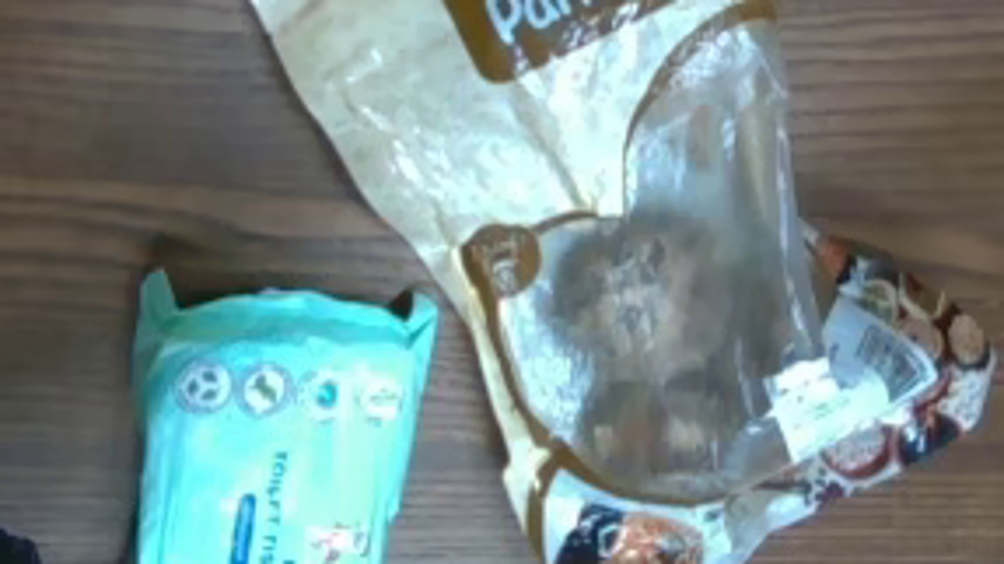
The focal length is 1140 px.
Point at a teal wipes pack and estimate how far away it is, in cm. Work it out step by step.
Pixel: (281, 373)
Opposite edges: (143, 507), (382, 540)
Apparent size = √((382 - 143)² + (540 - 507)²) = 241 px
Actual size ≈ 6.3 cm
Distance from the camera = focal length × actual size / apparent size = 1140 × 6.3 / 241 = 29.8 cm
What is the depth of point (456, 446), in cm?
33.3
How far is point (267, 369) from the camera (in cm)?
29.2
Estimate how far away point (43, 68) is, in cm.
28.6
